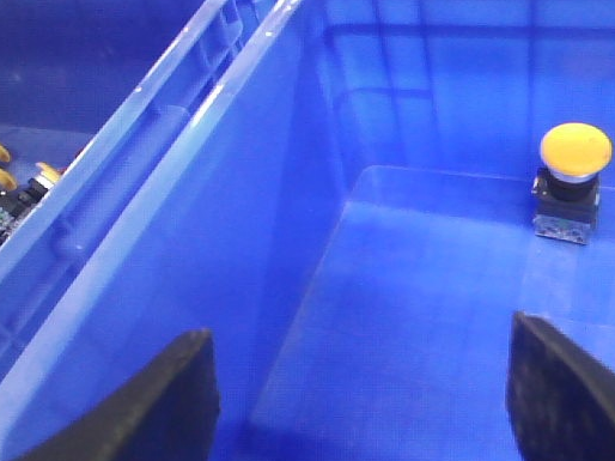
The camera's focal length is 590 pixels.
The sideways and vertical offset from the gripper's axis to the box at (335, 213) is 0.6 in to the left and 3.5 in down.
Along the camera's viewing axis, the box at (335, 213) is 17.3 in out.
